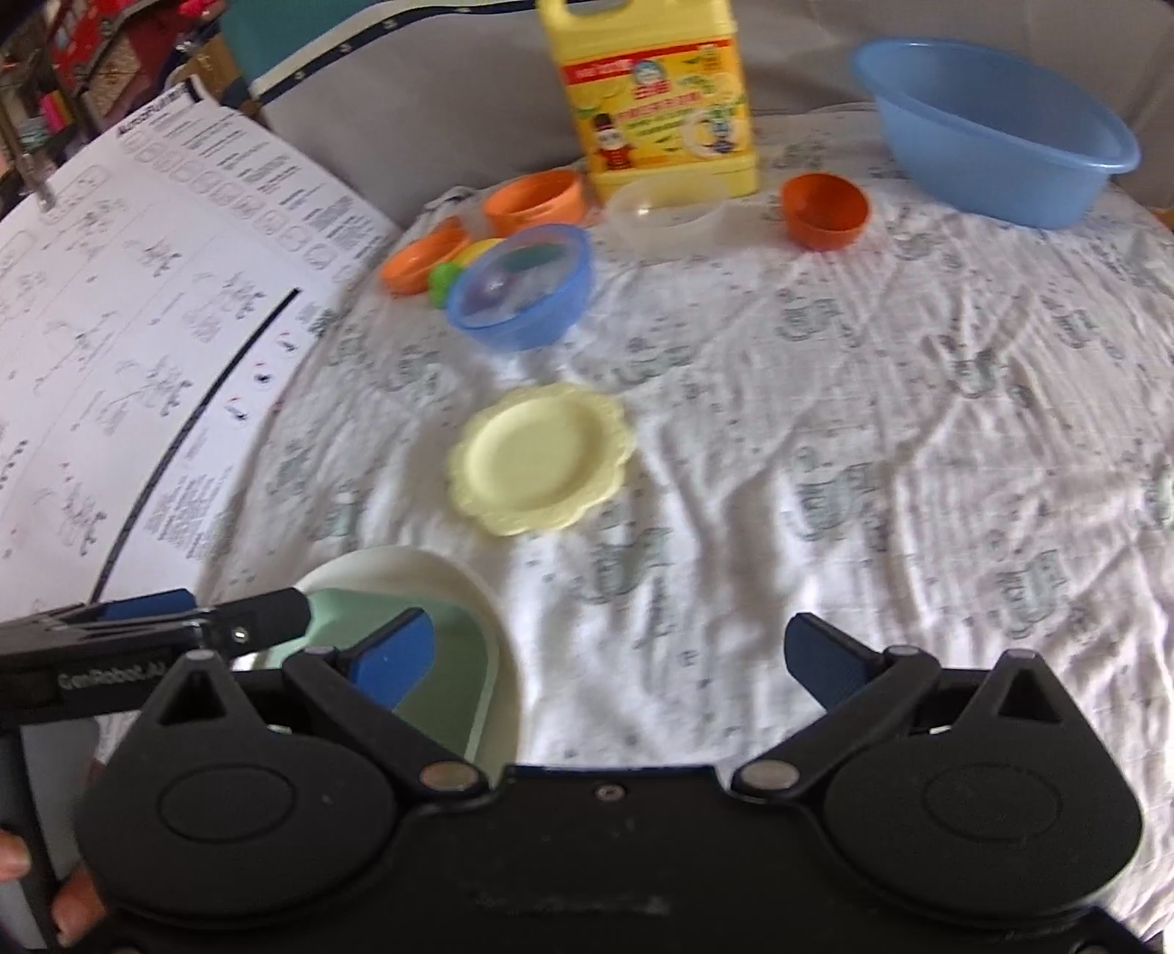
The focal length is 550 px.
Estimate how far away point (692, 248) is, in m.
0.375
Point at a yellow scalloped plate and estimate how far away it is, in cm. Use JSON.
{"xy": [544, 455], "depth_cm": 28.7}
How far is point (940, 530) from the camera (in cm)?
20.8
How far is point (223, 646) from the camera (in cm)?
14.1
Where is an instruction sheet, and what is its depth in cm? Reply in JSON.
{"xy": [193, 256], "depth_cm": 43.2}
